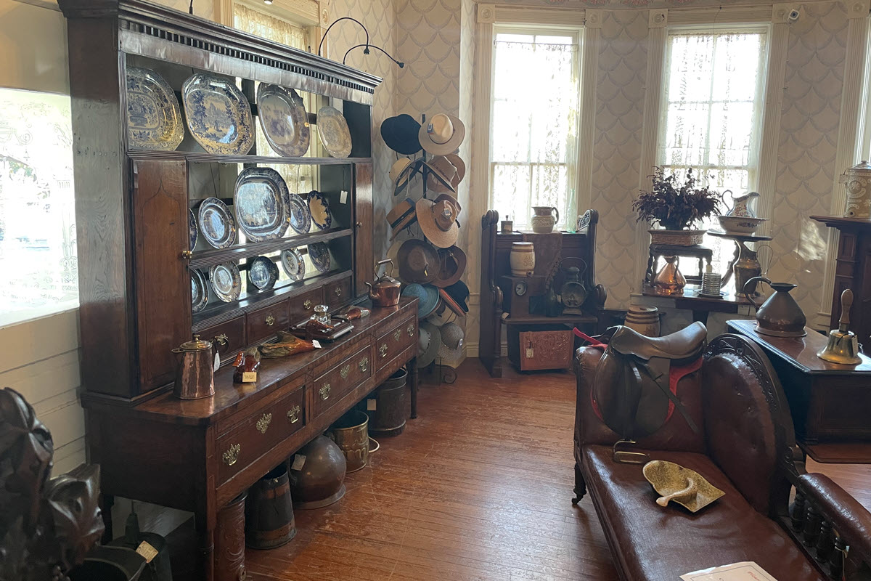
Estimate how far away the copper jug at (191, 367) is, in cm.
254.9
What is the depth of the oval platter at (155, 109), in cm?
268.0
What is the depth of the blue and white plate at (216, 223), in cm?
316.4
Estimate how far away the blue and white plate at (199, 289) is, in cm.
308.4
